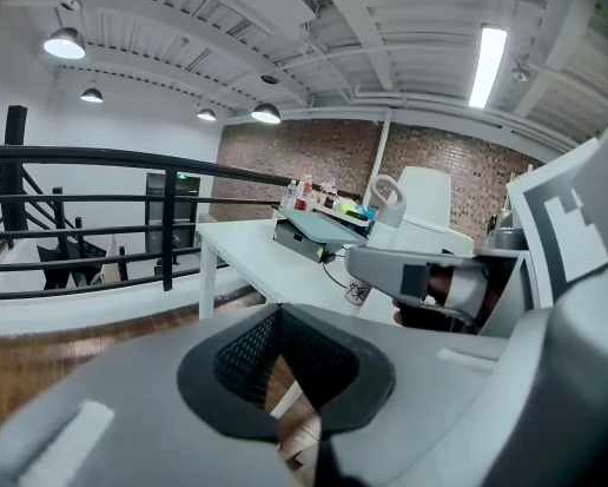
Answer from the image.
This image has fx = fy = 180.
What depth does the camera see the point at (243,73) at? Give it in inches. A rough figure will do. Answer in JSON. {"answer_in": 103}
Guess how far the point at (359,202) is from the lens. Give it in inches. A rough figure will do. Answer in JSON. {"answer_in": 127}
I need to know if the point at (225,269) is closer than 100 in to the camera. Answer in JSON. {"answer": true}
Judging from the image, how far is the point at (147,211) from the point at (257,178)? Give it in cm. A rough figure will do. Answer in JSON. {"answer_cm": 557}
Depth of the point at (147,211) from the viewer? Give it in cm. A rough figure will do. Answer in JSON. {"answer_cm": 430}
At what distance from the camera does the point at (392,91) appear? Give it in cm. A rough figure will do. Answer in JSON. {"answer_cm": 220}
